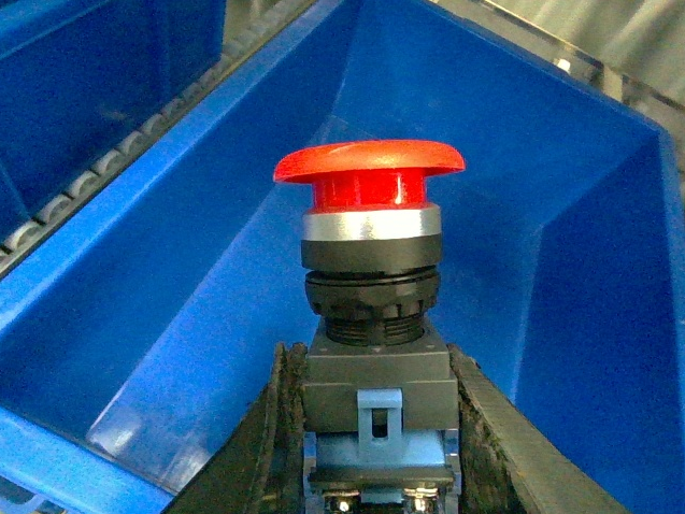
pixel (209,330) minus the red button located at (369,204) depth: 25.9 centimeters
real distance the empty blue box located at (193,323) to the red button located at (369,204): 29.5 centimeters
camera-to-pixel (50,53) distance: 29.4 centimeters
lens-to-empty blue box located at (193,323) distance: 34.4 centimeters
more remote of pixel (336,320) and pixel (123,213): pixel (123,213)
